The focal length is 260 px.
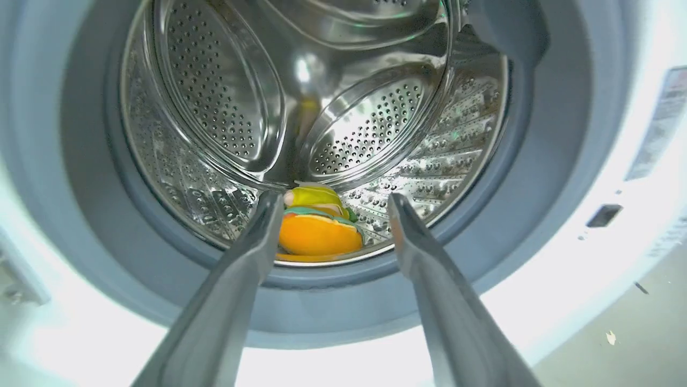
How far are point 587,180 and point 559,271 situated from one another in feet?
0.363

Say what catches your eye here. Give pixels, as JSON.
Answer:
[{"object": "burger plush", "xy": [316, 234]}, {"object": "steel drum", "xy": [214, 108]}]

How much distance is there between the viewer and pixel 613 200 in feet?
0.650

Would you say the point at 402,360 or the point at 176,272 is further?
the point at 402,360

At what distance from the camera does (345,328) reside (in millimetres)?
250

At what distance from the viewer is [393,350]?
286mm

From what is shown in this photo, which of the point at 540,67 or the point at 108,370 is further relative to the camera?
the point at 108,370

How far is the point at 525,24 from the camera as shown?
6.39 inches

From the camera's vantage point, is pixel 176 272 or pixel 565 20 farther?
pixel 176 272

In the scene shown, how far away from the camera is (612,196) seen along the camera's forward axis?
0.196 m

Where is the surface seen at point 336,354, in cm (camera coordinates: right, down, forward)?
(-0.4, 18.3, 28.1)

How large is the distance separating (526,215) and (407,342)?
0.181 metres

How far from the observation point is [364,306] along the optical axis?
0.851ft

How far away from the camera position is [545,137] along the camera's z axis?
0.190 m

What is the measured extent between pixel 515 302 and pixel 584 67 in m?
0.226

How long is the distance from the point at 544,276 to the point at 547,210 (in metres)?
0.088

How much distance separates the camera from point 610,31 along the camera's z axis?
0.414 ft

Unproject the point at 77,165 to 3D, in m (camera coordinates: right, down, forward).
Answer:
(-0.145, -0.011, 0.140)
